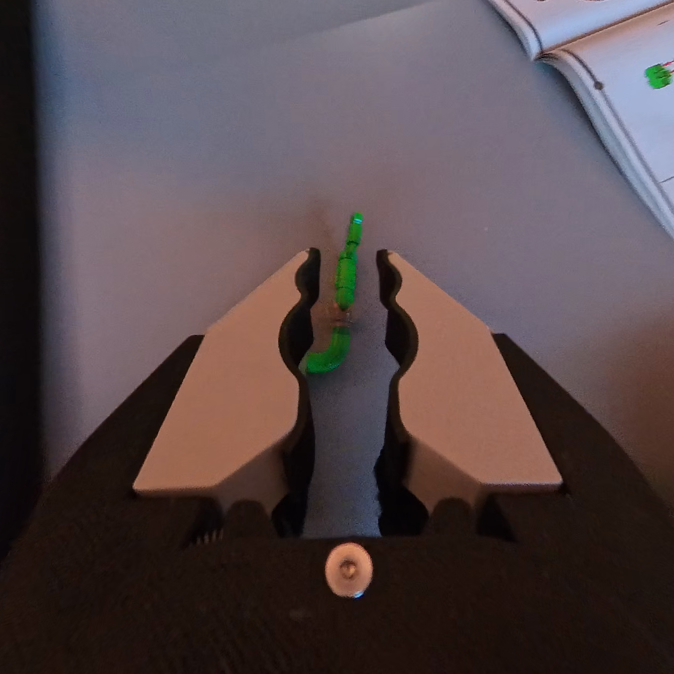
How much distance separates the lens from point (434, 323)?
0.097 metres

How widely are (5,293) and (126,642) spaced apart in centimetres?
17.9

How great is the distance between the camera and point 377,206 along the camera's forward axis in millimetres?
188

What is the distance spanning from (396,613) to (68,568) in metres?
0.044

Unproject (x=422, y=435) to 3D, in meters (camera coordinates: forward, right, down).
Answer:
(0.073, 0.015, 0.017)

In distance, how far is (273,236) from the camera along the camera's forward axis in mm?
189

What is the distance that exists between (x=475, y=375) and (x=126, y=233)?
180 millimetres

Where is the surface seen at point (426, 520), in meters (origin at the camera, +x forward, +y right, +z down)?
(0.160, 0.034, 0.068)

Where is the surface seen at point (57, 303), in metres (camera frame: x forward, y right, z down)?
(0.189, -0.126, -0.017)

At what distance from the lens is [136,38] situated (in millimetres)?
221

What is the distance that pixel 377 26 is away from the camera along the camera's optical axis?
21.2cm

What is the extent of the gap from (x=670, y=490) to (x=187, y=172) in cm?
25.1

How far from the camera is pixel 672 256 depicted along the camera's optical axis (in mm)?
172

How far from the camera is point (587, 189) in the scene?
7.16 inches

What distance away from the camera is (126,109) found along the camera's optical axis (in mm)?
210

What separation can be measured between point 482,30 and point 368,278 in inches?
6.47

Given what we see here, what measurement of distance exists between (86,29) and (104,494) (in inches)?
11.11

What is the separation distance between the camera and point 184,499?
6.7cm
